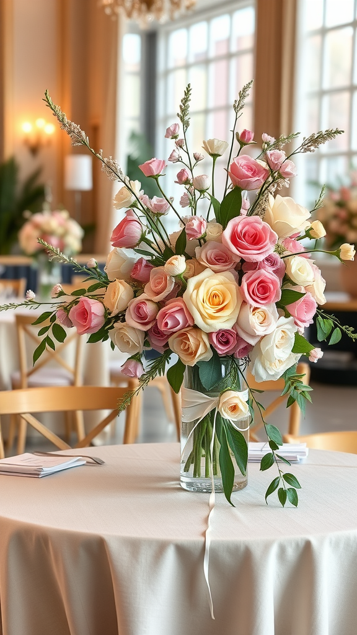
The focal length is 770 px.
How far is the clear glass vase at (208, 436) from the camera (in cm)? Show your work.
Endpoints: (222, 358), (217, 492)
Physical size ≈ 29.2 cm
Apparent size = sqrt((222 - 217)^2 + (492 - 358)^2) = 134 px
Depth = focal length * physical size / apparent size = 770 * 29.2 / 134 = 167.8 cm
